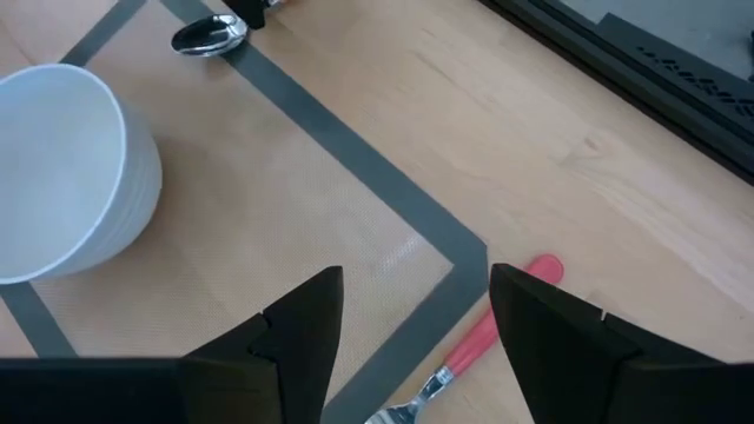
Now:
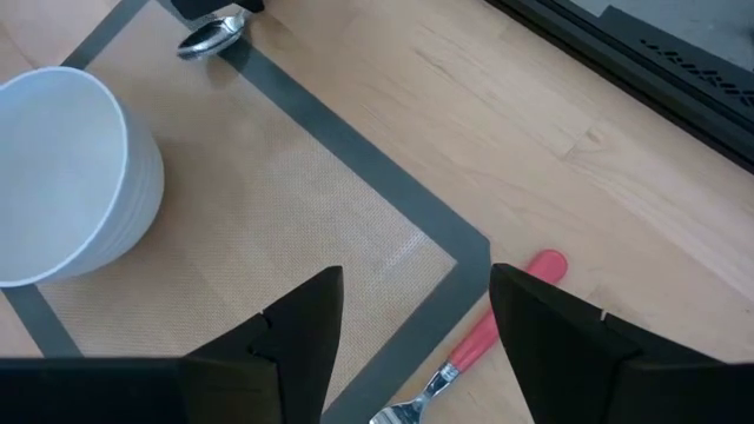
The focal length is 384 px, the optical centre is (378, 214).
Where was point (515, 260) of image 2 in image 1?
[513, 262]
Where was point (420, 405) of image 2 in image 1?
[415, 408]
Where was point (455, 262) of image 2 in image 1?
[451, 264]
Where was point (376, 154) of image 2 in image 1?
[375, 156]
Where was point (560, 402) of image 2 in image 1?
on the gripper
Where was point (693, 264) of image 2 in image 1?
[688, 271]
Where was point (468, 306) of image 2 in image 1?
[465, 309]
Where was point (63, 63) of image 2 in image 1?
[62, 59]
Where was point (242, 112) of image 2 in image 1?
[241, 112]
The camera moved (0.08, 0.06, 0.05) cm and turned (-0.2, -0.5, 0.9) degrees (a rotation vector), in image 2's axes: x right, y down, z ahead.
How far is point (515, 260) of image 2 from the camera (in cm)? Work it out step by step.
Match in image 1: (513, 262)
Lens distortion: small
Without the rotation = (513, 262) rotated by (0.2, 0.5, -0.9) degrees = (517, 259)
Shift in x = 517 - 515 = 2 px, too small to triangulate
Depth by eye ≈ 24.8 cm
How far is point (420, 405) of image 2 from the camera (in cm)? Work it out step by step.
Match in image 1: (415, 408)
Lens distortion: small
Without the rotation = (415, 408) rotated by (0.2, 0.5, -0.9) degrees = (421, 406)
Shift in x = 421 - 420 = 1 px, too small to triangulate
Depth by eye ≈ 23.7 cm
